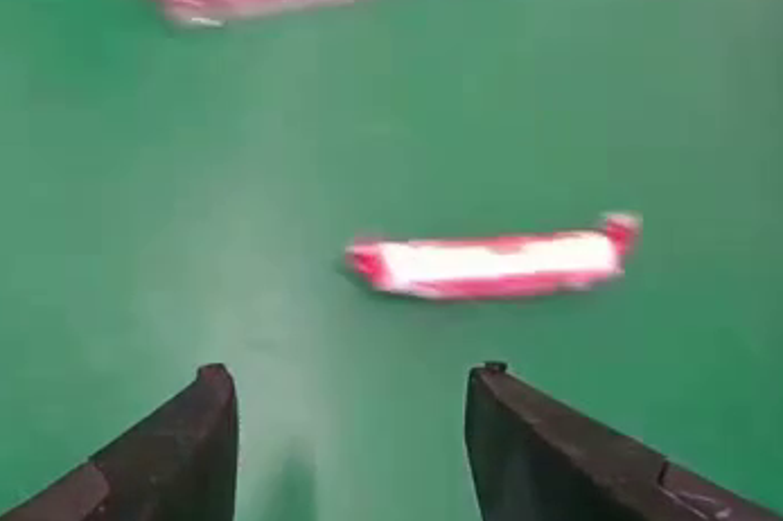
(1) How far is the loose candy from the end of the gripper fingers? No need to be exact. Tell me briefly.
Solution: Looks like 9 cm.
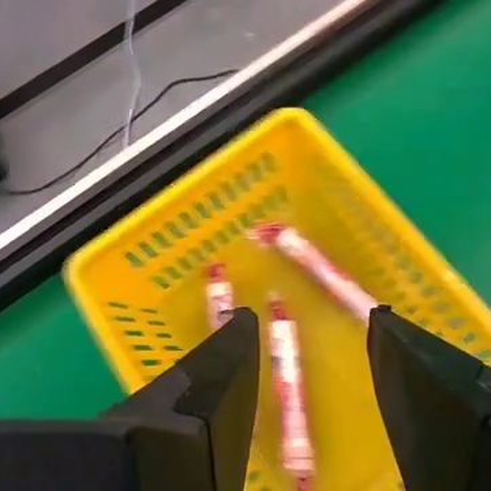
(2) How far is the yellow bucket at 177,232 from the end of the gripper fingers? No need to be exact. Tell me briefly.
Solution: Looks like 10 cm.
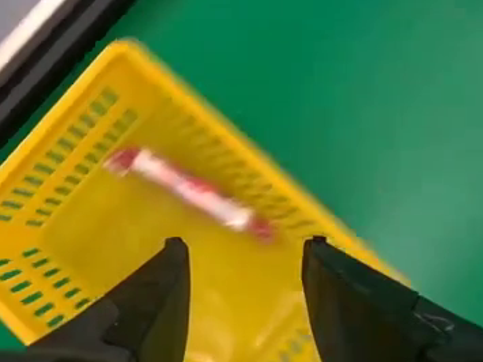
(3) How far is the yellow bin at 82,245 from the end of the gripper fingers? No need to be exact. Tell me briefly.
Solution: Looks like 13 cm.
